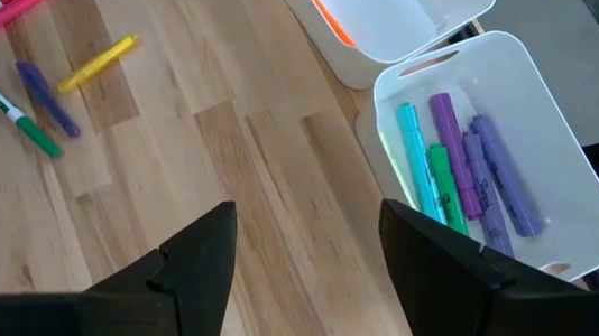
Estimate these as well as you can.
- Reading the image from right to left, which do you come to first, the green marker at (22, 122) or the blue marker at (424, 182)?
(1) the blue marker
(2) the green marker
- 1
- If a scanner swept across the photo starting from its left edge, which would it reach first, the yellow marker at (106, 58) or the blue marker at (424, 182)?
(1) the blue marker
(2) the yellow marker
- 2
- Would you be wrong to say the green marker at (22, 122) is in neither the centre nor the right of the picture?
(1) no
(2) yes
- 1
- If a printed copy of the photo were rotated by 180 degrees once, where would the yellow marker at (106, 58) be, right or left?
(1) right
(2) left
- 1
